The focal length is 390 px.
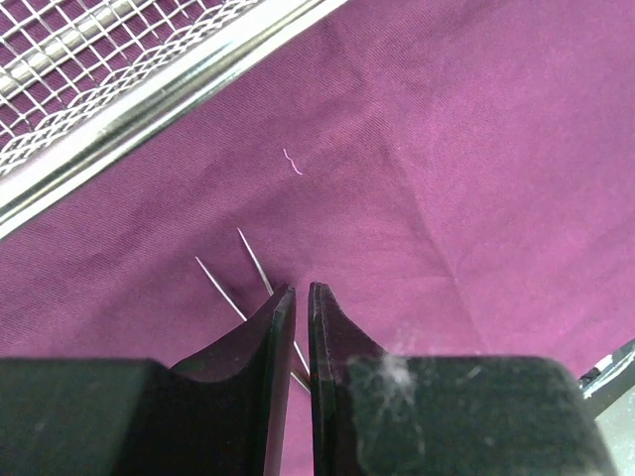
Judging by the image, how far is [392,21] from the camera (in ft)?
0.418

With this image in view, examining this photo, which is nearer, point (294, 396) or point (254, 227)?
point (254, 227)

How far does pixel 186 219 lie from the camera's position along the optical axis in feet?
0.424

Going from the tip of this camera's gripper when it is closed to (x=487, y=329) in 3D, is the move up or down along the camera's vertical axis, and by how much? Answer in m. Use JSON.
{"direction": "down", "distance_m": 0.032}

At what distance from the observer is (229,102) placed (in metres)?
0.120

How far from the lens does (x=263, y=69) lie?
119 mm

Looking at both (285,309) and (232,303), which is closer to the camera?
(285,309)

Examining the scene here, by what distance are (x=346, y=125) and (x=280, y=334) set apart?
0.253 ft

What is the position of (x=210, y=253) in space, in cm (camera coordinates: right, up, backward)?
(-3.9, -0.4, -13.9)

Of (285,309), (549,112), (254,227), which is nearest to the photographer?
(285,309)

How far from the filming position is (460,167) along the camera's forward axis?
16.8 centimetres

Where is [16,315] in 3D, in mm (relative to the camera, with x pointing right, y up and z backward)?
(-97, -23, -122)

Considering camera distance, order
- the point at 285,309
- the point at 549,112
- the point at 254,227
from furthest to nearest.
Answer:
the point at 549,112
the point at 254,227
the point at 285,309

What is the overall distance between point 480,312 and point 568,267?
0.065 m

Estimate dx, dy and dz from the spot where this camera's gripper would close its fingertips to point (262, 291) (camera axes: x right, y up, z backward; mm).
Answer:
(-16, -1, -6)

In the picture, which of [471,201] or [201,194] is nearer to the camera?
[201,194]

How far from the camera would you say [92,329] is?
0.439 feet

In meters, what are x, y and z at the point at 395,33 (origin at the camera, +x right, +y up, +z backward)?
(0.025, 0.071, -0.130)

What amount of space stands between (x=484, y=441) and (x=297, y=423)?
18.6cm

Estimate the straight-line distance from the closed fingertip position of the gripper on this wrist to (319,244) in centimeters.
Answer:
2.1

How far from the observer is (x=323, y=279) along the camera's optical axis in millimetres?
165

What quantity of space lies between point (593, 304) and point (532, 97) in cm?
17.0

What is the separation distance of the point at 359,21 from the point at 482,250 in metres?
0.125

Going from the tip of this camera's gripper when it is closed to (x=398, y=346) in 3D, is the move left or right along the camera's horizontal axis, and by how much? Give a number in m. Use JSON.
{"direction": "right", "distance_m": 0.047}

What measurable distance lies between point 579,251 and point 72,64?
25.9 centimetres

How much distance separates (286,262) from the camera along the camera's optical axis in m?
0.154

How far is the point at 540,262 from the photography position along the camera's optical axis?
0.219m
